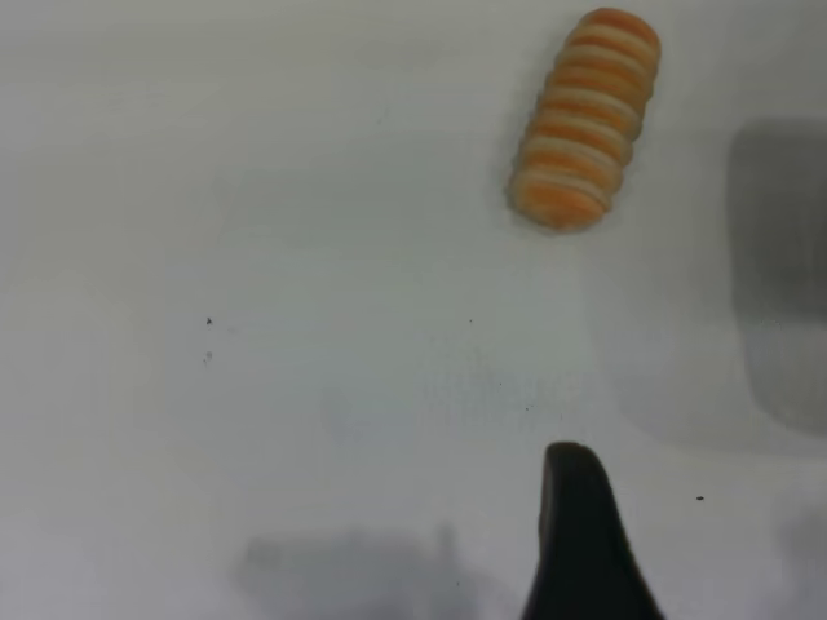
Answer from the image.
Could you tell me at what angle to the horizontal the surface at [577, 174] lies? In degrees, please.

5°

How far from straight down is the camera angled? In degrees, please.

16°

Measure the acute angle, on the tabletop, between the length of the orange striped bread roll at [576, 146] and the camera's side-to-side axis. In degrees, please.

68°

